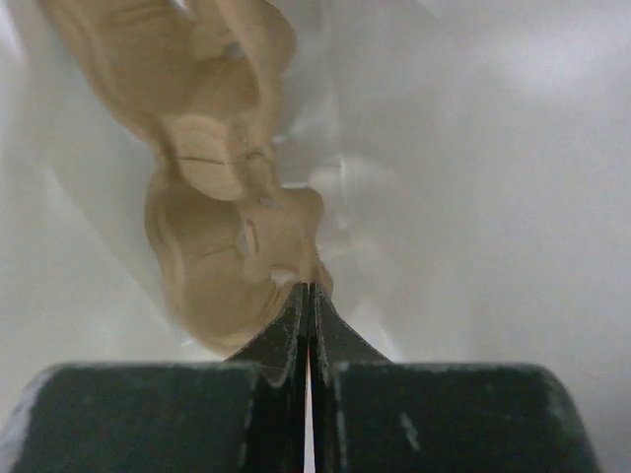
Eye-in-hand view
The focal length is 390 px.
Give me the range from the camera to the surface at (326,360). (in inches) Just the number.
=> 3.0
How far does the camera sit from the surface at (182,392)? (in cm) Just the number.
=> 3.2
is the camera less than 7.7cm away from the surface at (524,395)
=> Yes
